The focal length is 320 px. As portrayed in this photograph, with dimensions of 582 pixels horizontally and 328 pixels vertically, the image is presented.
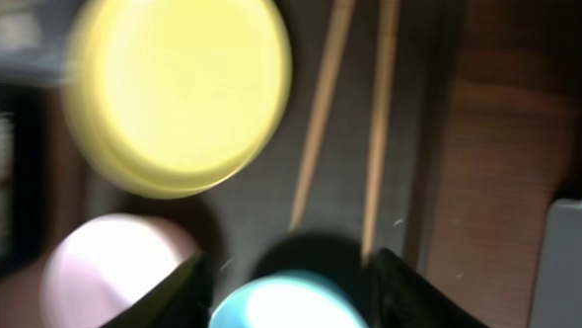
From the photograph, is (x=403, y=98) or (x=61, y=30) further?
(x=61, y=30)

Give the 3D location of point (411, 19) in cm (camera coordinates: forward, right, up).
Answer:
(22.5, 8.6, 10.2)

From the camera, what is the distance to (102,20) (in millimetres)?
257

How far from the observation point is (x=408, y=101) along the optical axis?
0.749 feet

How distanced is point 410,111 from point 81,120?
265 mm

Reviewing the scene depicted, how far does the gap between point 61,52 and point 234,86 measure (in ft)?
0.546

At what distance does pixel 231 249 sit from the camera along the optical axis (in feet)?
0.858

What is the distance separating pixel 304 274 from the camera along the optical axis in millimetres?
250

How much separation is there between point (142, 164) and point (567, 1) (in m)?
0.330

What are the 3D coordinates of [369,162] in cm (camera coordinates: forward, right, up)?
(23.5, 5.7, 0.1)

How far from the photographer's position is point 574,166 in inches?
8.33

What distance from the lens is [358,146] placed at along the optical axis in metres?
0.237

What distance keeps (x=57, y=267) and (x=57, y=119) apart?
0.133 metres

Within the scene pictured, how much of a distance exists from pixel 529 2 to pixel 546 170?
11.3cm

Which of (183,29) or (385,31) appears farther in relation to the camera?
(183,29)

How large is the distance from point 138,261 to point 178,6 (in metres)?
0.214

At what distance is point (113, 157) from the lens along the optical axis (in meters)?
0.267

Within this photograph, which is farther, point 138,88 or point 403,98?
point 138,88

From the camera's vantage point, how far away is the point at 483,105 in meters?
0.220

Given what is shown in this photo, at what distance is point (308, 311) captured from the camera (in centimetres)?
24.8

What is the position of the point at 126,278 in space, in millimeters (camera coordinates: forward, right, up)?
(273, -141, -98)
